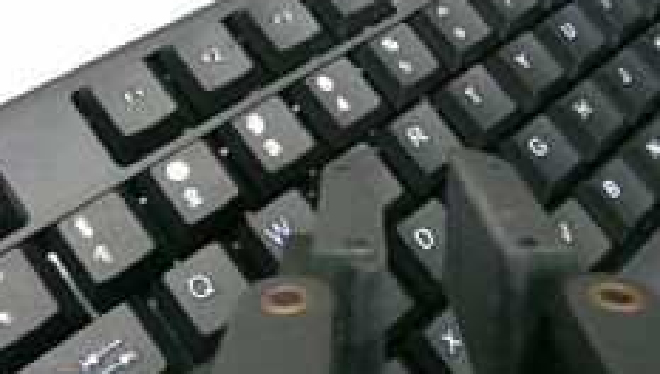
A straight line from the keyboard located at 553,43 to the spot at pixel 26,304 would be 0.134 metres long.
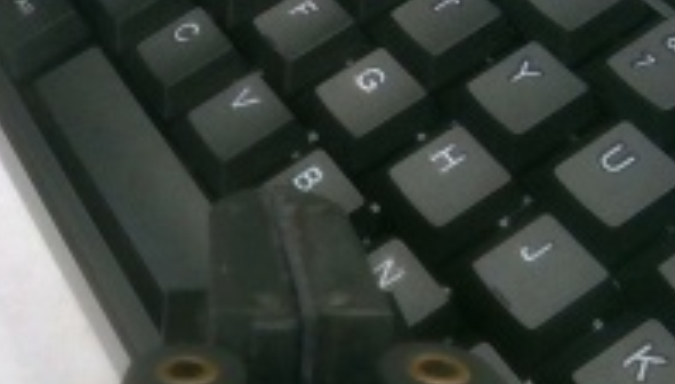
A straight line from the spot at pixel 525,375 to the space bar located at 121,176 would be 0.068 metres long.
